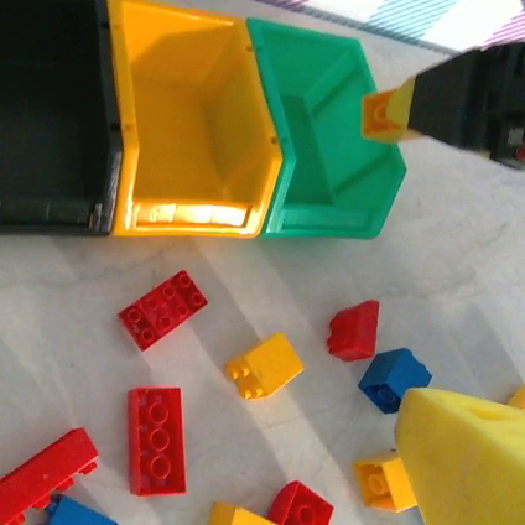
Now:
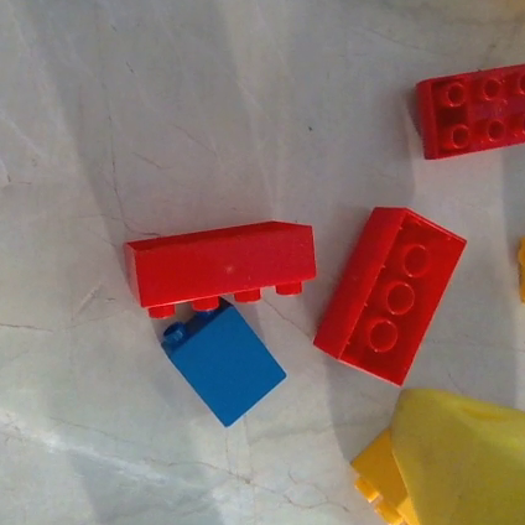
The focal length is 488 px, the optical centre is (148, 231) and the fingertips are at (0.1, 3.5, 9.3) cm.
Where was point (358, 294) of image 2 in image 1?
[135, 449]
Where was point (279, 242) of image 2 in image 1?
[68, 445]
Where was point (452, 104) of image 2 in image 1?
[136, 321]
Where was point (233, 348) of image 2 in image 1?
[76, 523]
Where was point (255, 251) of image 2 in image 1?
[56, 458]
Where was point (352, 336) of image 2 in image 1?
[142, 477]
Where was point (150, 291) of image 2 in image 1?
[4, 514]
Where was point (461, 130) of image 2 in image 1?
[146, 331]
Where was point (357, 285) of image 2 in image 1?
[133, 444]
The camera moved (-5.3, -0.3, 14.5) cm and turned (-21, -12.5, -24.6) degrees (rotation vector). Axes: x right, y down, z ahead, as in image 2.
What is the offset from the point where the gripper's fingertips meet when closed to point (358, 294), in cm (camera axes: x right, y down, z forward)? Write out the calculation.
Match in image 1: (135, 449)
Lens distortion: small
Corrected for the turn = (135, 449) rotated by (21, 12.5, 24.6) degrees = (190, 261)
Disparity in x = 190 − 358 = -168 px
Pixels from centre = 190 − 148 = 42 px
Depth = (focal length × move right − pixels from centre × move ahead) / disparity = (488 × (-5.3) − 42 × 14.5) / (-168) = (-2586.4 − 609) / (-168) = -3195.4 / (-168) = 19.0 cm
Right of the camera = (x − centre x) × depth / focal length = (358 − 148) × 19.0 / 488 = 8.2 cm
Down from the camera = (y − centre y) × depth / focal length = (294 − 231) × 19.0 / 488 = 2.5 cm
From the fingertips = (right, down, depth) − fingertips = (8.2, 2.5, 19.0) − (0.1, 3.5, 9.3) = (8.1, -1.0, 9.7) cm
Between the fingers? no
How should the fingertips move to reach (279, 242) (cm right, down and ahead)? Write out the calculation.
Match in image 1: (68, 445)
Lens distortion: small
Corrected for the turn = (68, 445) rotated by (21, 12.5, 24.6) degrees = (137, 231)
Disparity in x = 137 − 279 = -142 px
Pixels from centre = 137 − 148 = -11 px
Depth = (focal length × move right − pixels from centre × move ahead) / disparity = (488 × (-5.3) − (-11) × 14.5) / (-142) = (-2586.4 − (-159.5)) / (-142) = -2426.9 / (-142) = 17.1 cm
Right of the camera = (x − centre x) × depth / focal length = (279 − 148) × 17.1 / 488 = 4.6 cm
Down from the camera = (y − centre y) × depth / focal length = (242 − 231) × 17.1 / 488 = 0.4 cm
From the fingertips = (right, down, depth) − fingertips = (4.6, 0.4, 17.1) − (0.1, 3.5, 9.3) = (4.5, -3.1, 7.8) cm
Between the fingers? no
